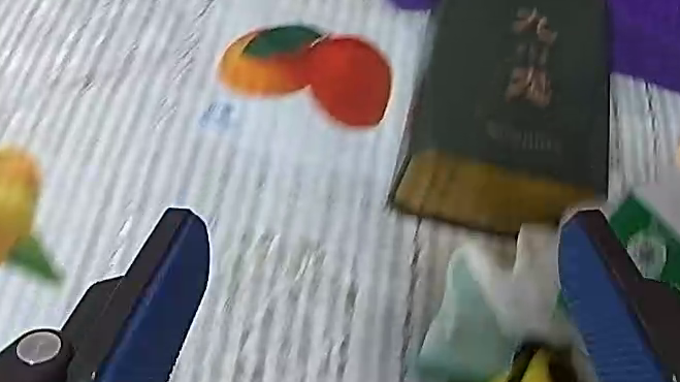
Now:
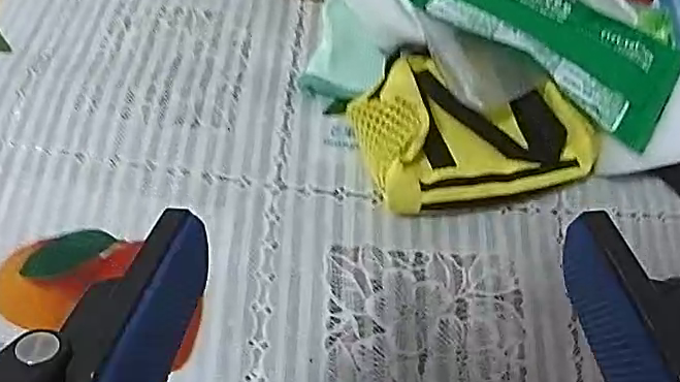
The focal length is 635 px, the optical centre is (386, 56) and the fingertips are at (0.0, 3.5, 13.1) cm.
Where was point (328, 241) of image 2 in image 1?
out of view
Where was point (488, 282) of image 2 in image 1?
out of view
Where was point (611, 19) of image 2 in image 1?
out of view
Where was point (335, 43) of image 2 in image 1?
[459, 322]
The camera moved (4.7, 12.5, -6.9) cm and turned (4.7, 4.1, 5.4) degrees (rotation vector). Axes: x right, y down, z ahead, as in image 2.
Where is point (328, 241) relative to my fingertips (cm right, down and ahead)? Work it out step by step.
Same point in image 1: out of view, so can't triangulate
Depth ~ 24.1 cm
Right of the camera ~ -2.3 cm
Down from the camera ~ 7.2 cm
From the fingertips = (right, down, depth) - fingertips = (-2.3, 7.2, 24.1) - (0.0, 3.5, 13.1) = (-2.3, 3.7, 11.0) cm
Between the fingers? no
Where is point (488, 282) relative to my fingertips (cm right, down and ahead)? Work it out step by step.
Same point in image 1: out of view, so can't triangulate
Depth ~ 24.0 cm
Right of the camera ~ 4.1 cm
Down from the camera ~ 9.0 cm
From the fingertips = (right, down, depth) - fingertips = (4.1, 9.0, 24.0) - (0.0, 3.5, 13.1) = (4.1, 5.5, 10.9) cm
Between the fingers? no
